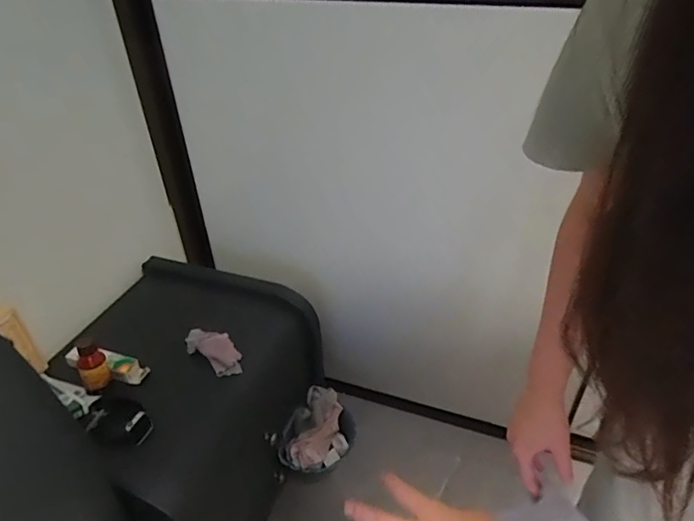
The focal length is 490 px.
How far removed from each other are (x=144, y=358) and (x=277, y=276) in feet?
2.973

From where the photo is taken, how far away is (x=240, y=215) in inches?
60.95

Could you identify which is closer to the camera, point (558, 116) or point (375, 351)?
point (558, 116)

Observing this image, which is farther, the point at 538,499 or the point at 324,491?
the point at 324,491

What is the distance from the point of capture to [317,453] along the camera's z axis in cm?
100.7

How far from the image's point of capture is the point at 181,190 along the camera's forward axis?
1.328m

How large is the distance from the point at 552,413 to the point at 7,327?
0.843 meters

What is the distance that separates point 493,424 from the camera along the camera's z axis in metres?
1.257

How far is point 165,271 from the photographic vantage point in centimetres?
110.4

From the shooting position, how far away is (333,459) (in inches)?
40.39

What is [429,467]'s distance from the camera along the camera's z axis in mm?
1331

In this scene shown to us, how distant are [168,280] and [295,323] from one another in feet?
0.971

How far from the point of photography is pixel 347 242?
1.873 metres

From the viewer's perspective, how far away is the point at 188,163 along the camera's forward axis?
4.125 ft

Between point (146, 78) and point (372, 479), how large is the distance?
1101mm

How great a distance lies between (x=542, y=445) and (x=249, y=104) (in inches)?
39.26

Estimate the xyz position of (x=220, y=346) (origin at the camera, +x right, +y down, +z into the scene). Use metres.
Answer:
(-0.231, 0.157, 0.894)

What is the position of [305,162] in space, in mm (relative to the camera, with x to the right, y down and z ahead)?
(-135, -316, 1583)

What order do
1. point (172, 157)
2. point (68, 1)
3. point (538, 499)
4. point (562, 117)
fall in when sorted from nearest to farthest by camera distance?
1. point (562, 117)
2. point (68, 1)
3. point (538, 499)
4. point (172, 157)

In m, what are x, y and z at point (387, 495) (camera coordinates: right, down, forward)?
(0.104, 0.606, 1.270)

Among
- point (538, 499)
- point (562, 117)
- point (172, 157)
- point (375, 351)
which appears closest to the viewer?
point (562, 117)

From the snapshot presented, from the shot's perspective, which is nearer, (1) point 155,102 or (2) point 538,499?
(2) point 538,499

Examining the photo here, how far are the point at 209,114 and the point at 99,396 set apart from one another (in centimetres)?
67.0
